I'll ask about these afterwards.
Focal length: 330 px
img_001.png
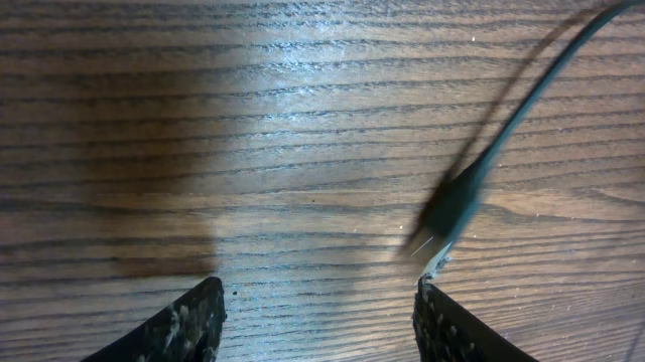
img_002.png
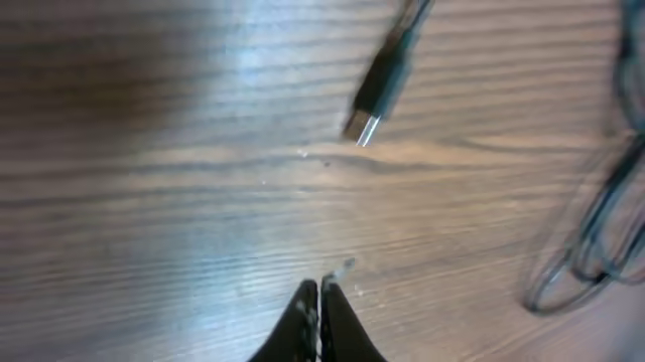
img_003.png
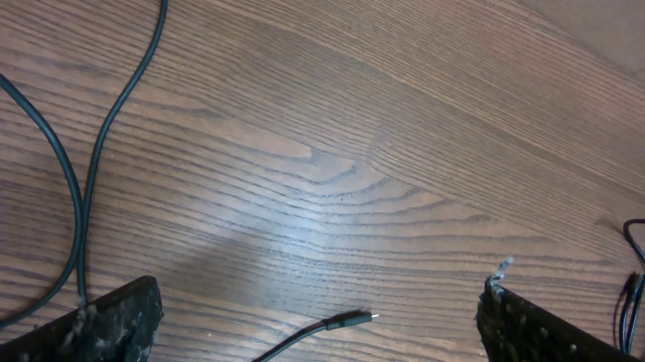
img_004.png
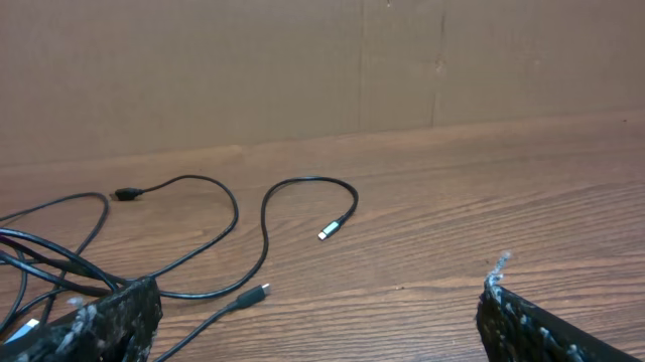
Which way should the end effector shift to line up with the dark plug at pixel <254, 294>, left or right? Left
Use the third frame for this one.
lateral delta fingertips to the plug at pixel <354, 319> 24 mm right
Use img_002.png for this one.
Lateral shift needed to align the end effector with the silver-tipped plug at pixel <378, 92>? 25 mm right
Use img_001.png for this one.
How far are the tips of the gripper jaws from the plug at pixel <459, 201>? 70 mm
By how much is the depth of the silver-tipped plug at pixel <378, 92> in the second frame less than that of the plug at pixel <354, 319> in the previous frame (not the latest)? 102 mm
